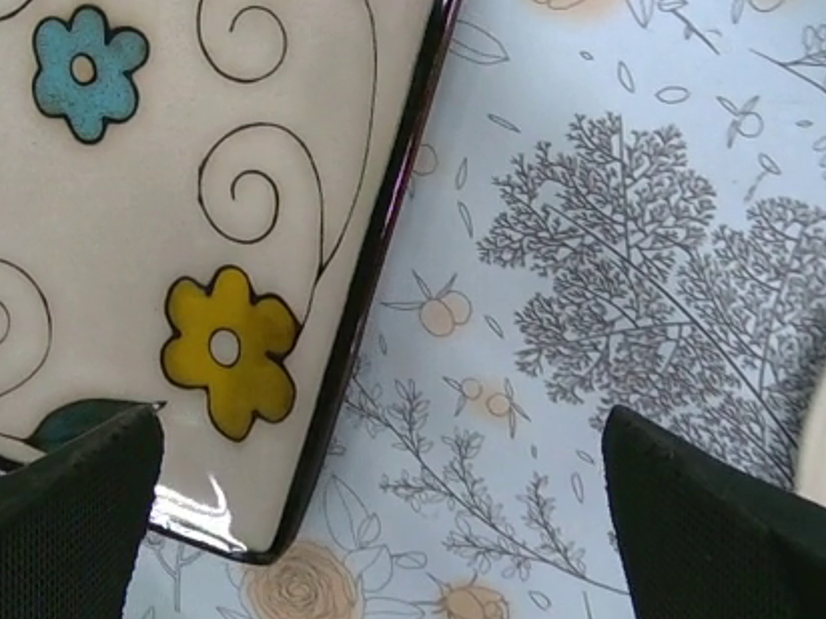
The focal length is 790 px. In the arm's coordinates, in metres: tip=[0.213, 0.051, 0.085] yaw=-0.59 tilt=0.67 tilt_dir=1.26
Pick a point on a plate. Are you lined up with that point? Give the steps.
Plate: at (89, 93)
Going straight down, the gripper lands at: (439, 331)
Error right in the image ≈ -0.097 m
Error up in the image ≈ 0.065 m
Image right, in the arm's axes = (cos(yaw), sin(yaw)) = (cos(-0.59), sin(-0.59)) = (0.831, -0.556)
Image up, in the arm's axes = (-sin(yaw), cos(yaw)) = (0.556, 0.831)
Move = error right * image right + error up * image up = -0.097 * (0.831, -0.556) + 0.065 * (0.556, 0.831) = (-0.044, 0.108) m
New position = tip + move = (0.213, 0.051) + (-0.044, 0.108) = (0.169, 0.159) m
Length of the move = sqrt((-0.044)^2 + 0.108^2) = 0.117 m
Lined up (within 0.02 m)? 0.117 >= 0.02, so no
